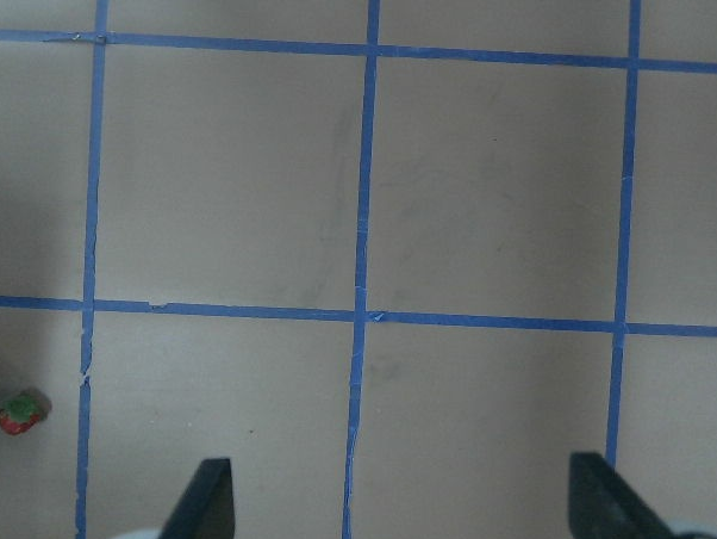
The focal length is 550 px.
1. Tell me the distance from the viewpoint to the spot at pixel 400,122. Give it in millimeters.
496mm
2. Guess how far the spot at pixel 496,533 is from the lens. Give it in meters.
0.509m
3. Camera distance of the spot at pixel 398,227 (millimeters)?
499mm
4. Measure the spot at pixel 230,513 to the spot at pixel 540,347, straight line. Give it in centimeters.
41.3cm
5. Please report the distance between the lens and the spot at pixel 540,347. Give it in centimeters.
50.5cm
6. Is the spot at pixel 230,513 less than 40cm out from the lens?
yes
